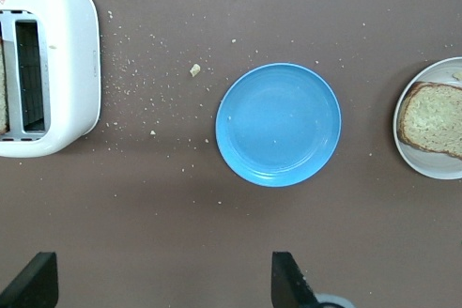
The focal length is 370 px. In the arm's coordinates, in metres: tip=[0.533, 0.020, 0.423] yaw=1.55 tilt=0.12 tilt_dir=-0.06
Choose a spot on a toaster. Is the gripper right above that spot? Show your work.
Toaster: pixel (42, 15)
Where the gripper would land: (183, 105)
Error right in the image ≈ -0.151 m
Error up in the image ≈ 0.131 m
Image right, in the arm's axes = (cos(yaw), sin(yaw)) = (cos(1.55), sin(1.55)) = (0.021, 1.000)
Image up, in the arm's axes = (-sin(yaw), cos(yaw)) = (-1.000, 0.021)
Move = error right × image right + error up × image up = -0.151 × (0.021, 1.000) + 0.131 × (-1.000, 0.021) = (-0.134, -0.148) m
New position = tip + move = (0.533, 0.020) + (-0.134, -0.148) = (0.399, -0.128) m
Distance to move = √((-0.134)² + (-0.148)²) = 0.200 m
Lined up (within 0.02 m)? 0.200 ≥ 0.02, so no
